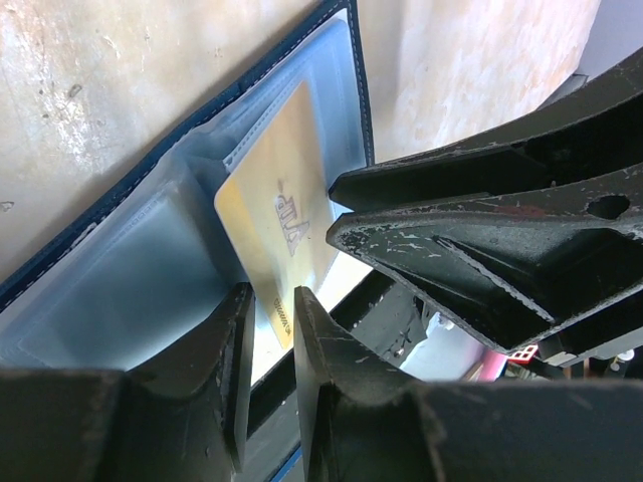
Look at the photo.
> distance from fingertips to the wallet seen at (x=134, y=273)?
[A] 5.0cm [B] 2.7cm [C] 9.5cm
[A]
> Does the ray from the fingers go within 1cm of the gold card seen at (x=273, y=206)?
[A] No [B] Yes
[A]
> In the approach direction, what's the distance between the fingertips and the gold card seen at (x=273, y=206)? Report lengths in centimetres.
1.6cm
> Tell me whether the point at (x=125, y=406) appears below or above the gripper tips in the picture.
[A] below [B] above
[A]
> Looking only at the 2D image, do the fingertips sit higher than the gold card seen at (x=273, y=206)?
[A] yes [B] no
[B]
